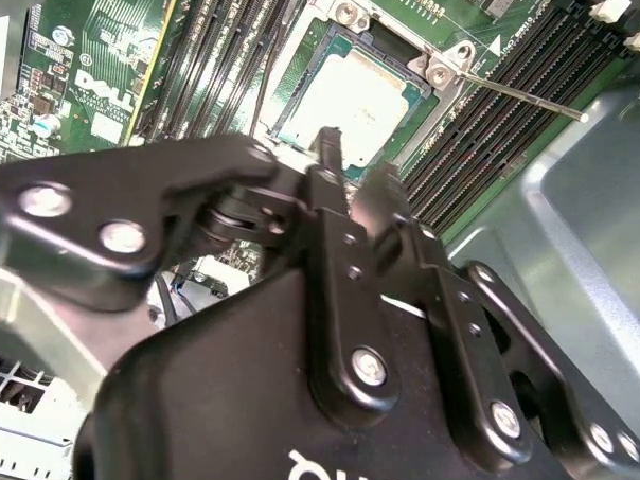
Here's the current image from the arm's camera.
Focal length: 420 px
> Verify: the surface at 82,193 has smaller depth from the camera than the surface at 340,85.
yes
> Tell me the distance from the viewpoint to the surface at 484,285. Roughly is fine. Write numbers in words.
twelve centimetres
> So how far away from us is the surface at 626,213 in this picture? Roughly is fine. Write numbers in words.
sixteen centimetres
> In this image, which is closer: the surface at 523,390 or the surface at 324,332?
the surface at 324,332
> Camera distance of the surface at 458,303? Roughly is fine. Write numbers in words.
ten centimetres
